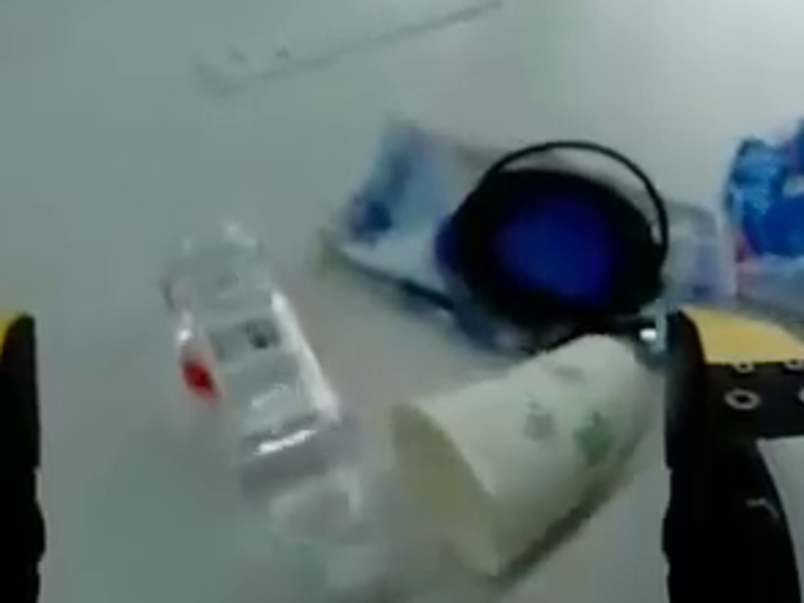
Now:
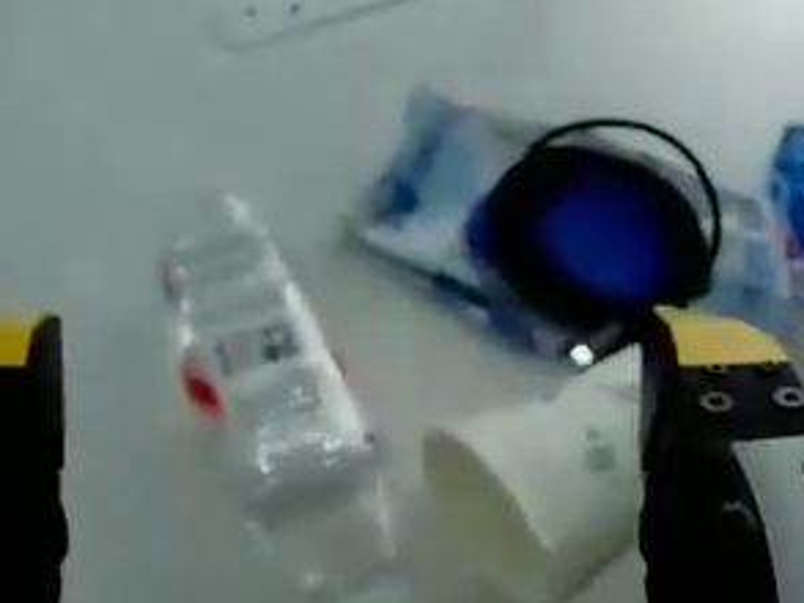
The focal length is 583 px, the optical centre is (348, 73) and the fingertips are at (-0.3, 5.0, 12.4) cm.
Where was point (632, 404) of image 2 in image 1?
[589, 386]
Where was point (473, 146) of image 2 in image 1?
[441, 170]
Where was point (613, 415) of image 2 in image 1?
[556, 391]
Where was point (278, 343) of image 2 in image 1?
[265, 335]
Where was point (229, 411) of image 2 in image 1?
[223, 392]
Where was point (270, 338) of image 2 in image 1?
[258, 330]
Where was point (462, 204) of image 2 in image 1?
[431, 221]
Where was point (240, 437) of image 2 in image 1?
[231, 413]
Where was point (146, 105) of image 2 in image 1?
[144, 142]
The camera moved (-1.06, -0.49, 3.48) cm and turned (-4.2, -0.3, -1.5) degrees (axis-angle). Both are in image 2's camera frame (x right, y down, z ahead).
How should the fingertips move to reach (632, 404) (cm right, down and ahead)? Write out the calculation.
Match in image 1: (589, 386)
Lens distortion: too large to triangulate
Depth ≈ 13.9 cm
Right of the camera ≈ 8.5 cm
Down from the camera ≈ 9.9 cm
From the fingertips = (right, down, depth) - fingertips = (8.5, 9.9, 13.9) - (-0.3, 5.0, 12.4) = (8.8, 4.9, 1.5) cm
Would the fingertips close on that exact spot? no
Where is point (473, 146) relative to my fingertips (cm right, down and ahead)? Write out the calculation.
Match in image 1: (441, 170)
Lens distortion: small
With the camera's turn undone = (441, 170) rotated by (4.2, 0.3, 1.5) degrees = (441, 129)
Parallax in x = 441 - 473 = -32 px
Pixels from centre = 441 - 348 = 93 px
Depth = (focal length · move right - pixels from centre · move ahead) / parallax = (583 · (-1.06) - 93 · 3.48) / (-32) = (-617.98 - 323.64) / (-32) = -941.62 / (-32) = 29.4 cm
Right of the camera ≈ 6.4 cm
Down from the camera ≈ 3.8 cm
From the fingertips = (right, down, depth) - fingertips = (6.4, 3.8, 29.4) - (-0.3, 5.0, 12.4) = (6.7, -1.2, 17.0) cm
Would the fingertips close on that exact spot? no
